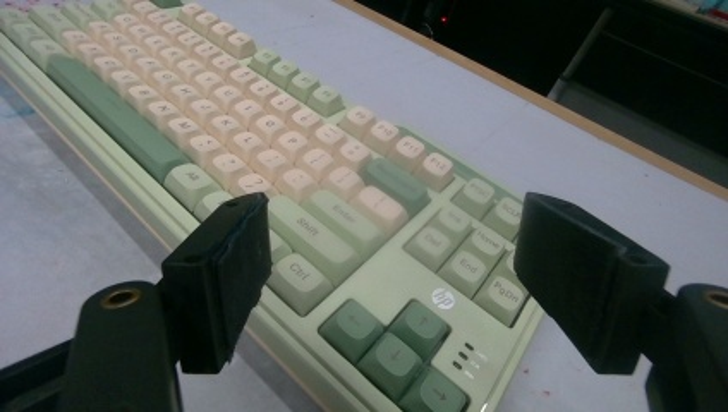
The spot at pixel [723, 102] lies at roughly 1231 millimetres from the camera.
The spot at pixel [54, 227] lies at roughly 168 millimetres from the camera.
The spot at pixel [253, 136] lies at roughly 201 millimetres from the camera.
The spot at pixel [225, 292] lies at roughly 70 millimetres from the camera.
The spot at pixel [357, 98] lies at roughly 323 millimetres from the camera.
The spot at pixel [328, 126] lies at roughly 215 millimetres from the camera.
